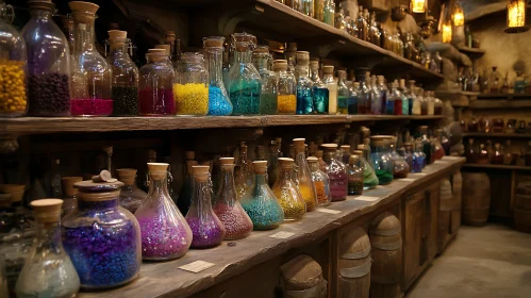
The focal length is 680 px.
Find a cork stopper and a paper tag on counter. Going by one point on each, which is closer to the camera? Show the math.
Cork stopper: pixel (47, 210), depth ~ 109.0 cm
Paper tag on counter: pixel (197, 266), depth ~ 130.2 cm
Compare the depths: 109.0 < 130.2
Closer to the camera: cork stopper
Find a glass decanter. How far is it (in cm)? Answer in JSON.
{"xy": [162, 220], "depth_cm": 132.0}
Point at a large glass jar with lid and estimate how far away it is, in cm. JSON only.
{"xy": [102, 237], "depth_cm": 115.8}
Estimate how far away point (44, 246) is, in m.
1.104
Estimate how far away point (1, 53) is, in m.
1.086
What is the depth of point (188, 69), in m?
1.411
